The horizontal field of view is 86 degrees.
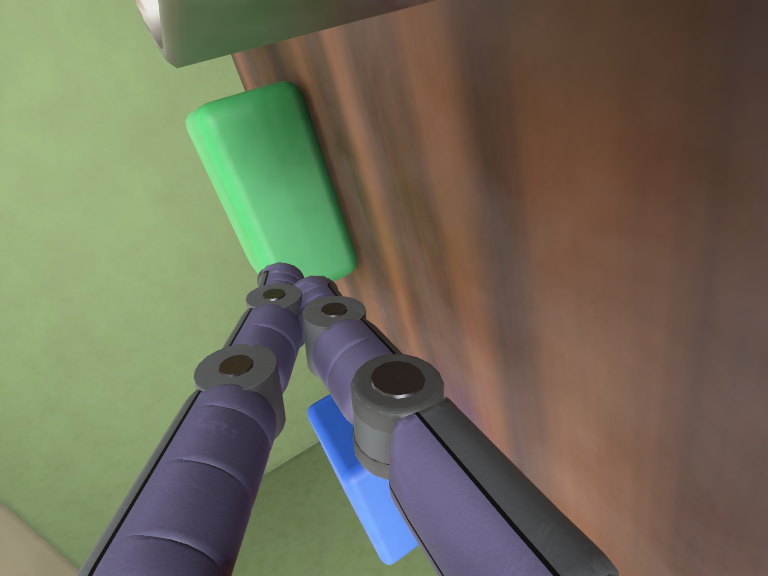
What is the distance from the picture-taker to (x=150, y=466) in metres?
0.067

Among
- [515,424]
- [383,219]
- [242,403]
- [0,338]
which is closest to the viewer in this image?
[242,403]

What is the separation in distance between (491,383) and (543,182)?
0.087 metres

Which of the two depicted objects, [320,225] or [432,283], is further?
[320,225]

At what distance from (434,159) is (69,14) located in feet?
9.394

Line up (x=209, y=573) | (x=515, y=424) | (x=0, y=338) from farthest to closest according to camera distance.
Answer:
(x=0, y=338)
(x=515, y=424)
(x=209, y=573)

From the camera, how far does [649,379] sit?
0.086 m

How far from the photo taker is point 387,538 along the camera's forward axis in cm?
29.8

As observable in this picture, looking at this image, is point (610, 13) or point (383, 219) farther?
point (383, 219)

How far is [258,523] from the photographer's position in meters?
3.112

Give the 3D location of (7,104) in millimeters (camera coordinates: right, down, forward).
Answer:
(-1901, -927, 2069)

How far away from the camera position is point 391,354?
0.092 metres

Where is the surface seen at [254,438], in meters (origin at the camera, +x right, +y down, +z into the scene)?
(-0.024, 0.028, 0.077)

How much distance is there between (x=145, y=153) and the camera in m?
2.401

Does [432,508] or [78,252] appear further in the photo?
[78,252]

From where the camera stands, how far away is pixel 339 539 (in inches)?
111.63

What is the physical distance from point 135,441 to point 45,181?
179.8 centimetres

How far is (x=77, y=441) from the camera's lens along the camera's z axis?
2722 millimetres

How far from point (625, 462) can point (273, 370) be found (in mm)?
91

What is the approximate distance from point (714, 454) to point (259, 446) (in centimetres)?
8.8

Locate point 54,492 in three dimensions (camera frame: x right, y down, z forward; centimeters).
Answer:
(-221.5, 137.5, 275.5)

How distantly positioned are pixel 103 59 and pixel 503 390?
9.339 feet

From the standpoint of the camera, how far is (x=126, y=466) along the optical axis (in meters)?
2.926
